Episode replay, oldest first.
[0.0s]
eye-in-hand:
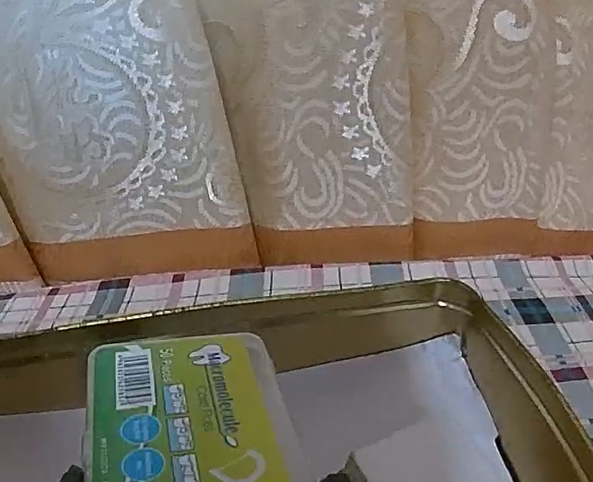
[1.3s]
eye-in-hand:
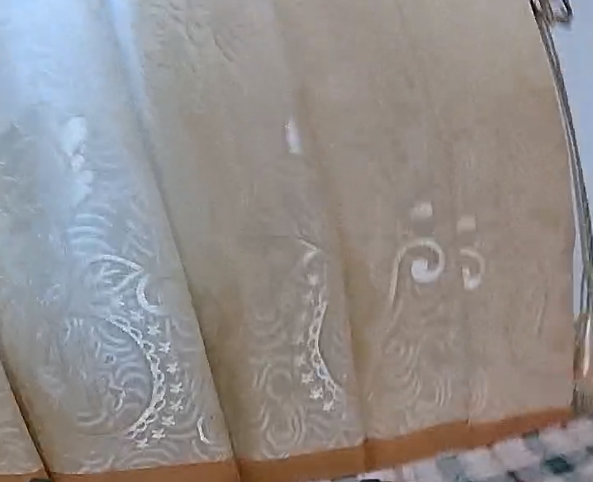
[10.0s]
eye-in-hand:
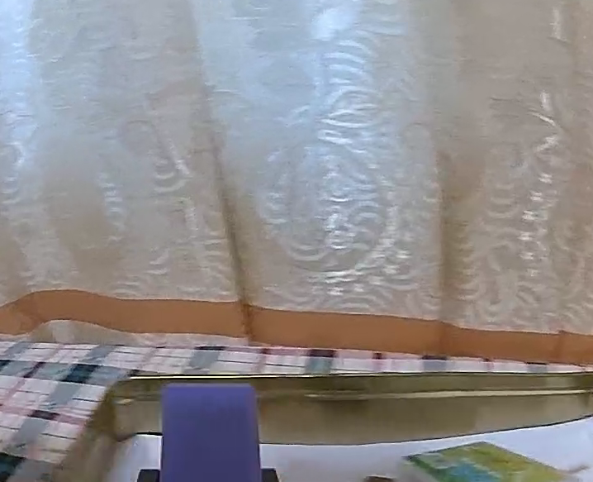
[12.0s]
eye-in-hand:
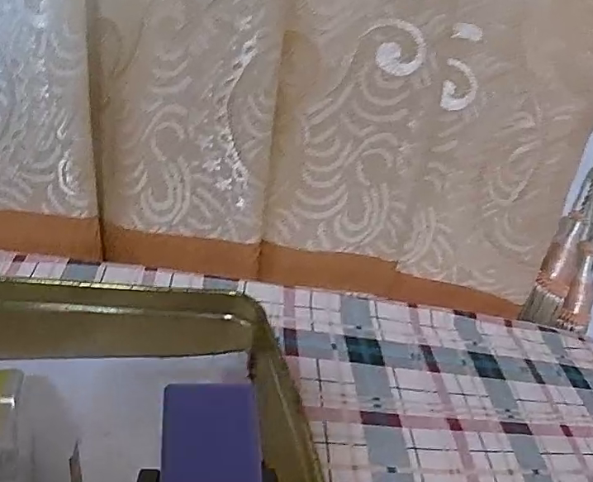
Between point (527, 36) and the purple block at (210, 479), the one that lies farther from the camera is point (527, 36).
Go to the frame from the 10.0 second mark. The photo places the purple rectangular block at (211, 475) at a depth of 8.6 centimetres.
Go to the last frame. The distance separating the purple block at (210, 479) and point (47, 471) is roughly 10.3 centimetres.
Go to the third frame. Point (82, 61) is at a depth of 33.0 centimetres.
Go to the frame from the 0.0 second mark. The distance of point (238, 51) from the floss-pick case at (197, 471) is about 22.4 centimetres.
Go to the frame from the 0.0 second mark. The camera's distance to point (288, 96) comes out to 27.3 centimetres.
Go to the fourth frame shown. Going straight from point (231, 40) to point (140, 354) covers 16.6 centimetres.
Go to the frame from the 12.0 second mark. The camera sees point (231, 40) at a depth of 25.4 centimetres.
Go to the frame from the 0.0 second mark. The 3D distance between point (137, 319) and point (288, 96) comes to 14.9 centimetres.
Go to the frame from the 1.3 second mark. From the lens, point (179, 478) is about 34.0 centimetres away.
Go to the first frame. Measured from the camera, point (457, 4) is 24.2 centimetres away.
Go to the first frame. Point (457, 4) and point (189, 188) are 18.5 centimetres apart.
